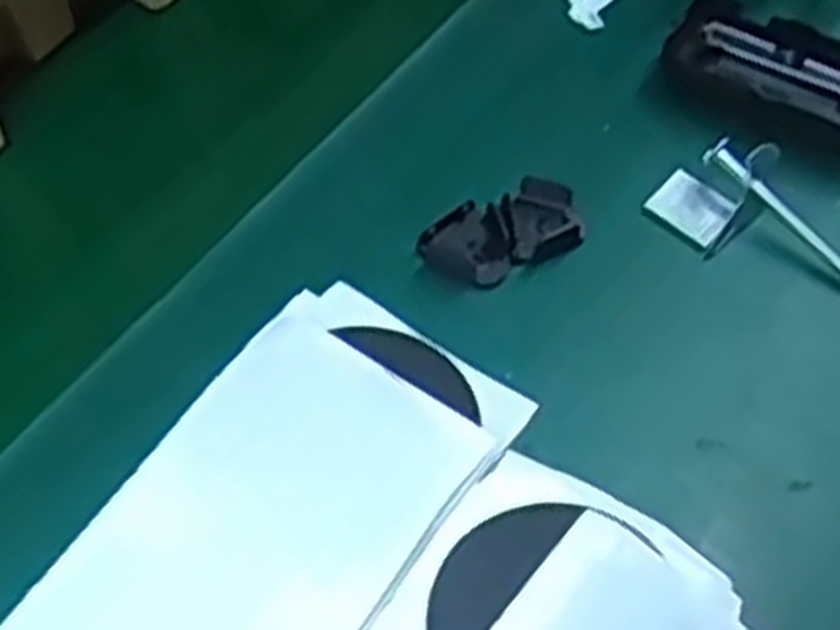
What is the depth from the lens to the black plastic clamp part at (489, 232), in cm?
53.1
